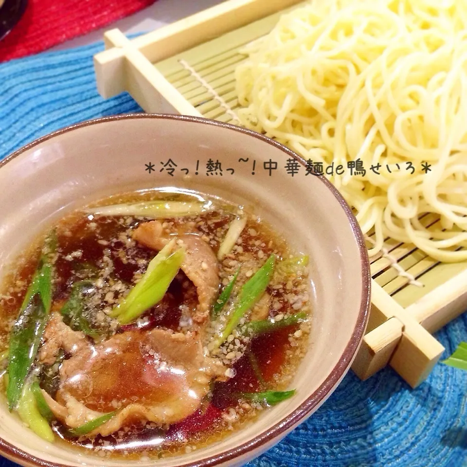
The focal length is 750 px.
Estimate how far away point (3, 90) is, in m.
0.388
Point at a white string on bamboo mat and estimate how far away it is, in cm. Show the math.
Pixel: (209, 89)
Endpoints: (181, 60), (239, 121)
Size in the image = √((239 - 181)² + (121 - 60)²) = 84 px
Physical size ≈ 4.2 cm
Depth = focal length · physical size / size in the image = 750 · 4.2 / 84 = 37.5 cm
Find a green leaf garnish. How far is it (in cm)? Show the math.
Pixel: (29, 326)
Endpoints: (9, 409), (53, 235)
Size in the image = √((53 - 9)² + (409 - 235)²) = 179 px
Physical size ≈ 6.2 cm
Depth = focal length · physical size / size in the image = 750 · 6.2 / 179 = 26.0 cm
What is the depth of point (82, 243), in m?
0.287
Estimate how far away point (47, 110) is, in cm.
38.1
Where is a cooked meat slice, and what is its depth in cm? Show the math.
Pixel: (137, 378)
Endpoints: (57, 393), (222, 365)
Size in the image = √((222 - 57)² + (393 - 365)²) = 167 px
Physical size ≈ 5.6 cm
Depth = focal length · physical size / size in the image = 750 · 5.6 / 167 = 25.1 cm
